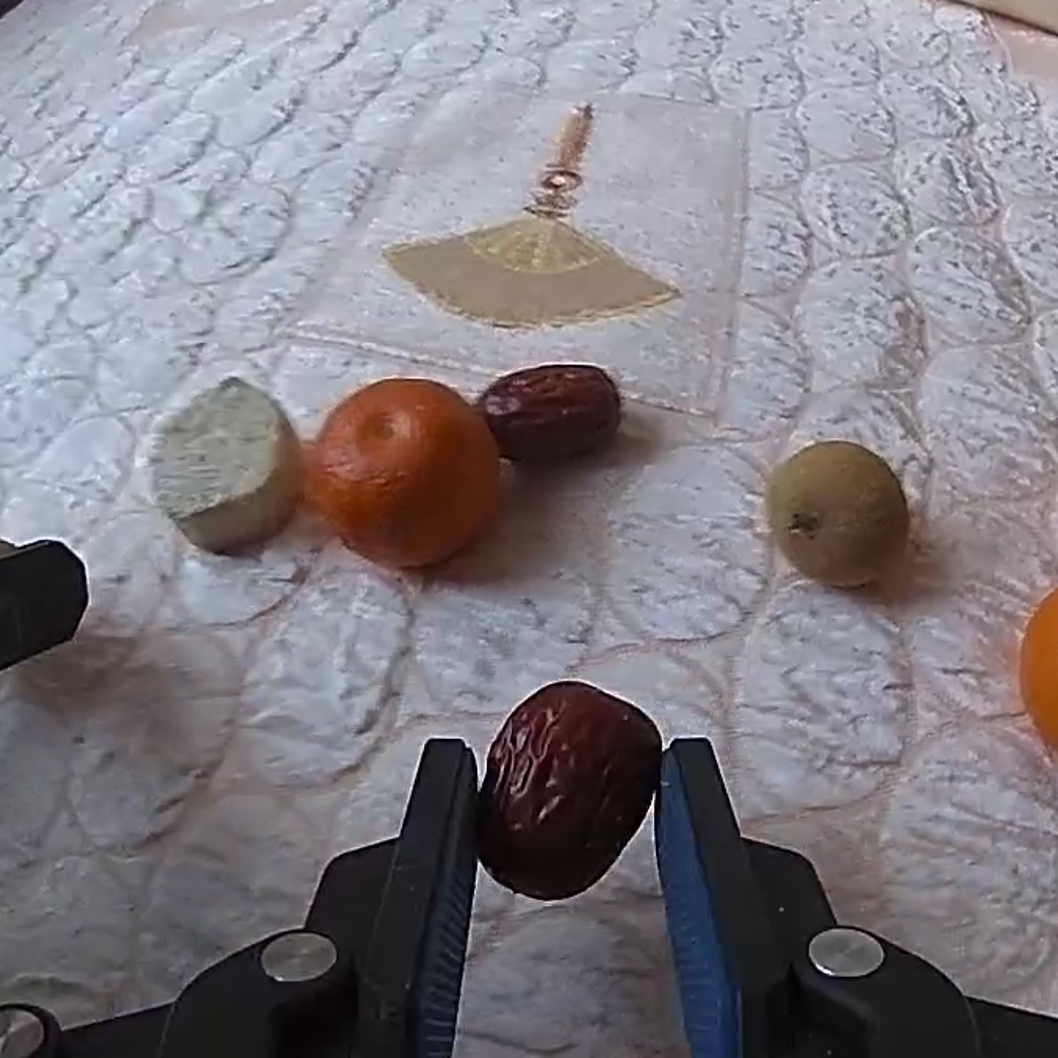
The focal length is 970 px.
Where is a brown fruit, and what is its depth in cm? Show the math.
Pixel: (579, 755)
Opposite edges: (513, 891), (611, 695)
Size in pixels = sqrt((611 - 513)^2 + (891 - 695)^2) = 219 px
Actual size: about 2.8 cm
Distance from the camera = focal length * actual size / size in pixels = 970 * 2.8 / 219 = 12.4 cm
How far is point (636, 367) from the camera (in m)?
0.206
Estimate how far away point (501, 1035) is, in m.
0.126
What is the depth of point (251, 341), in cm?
22.6
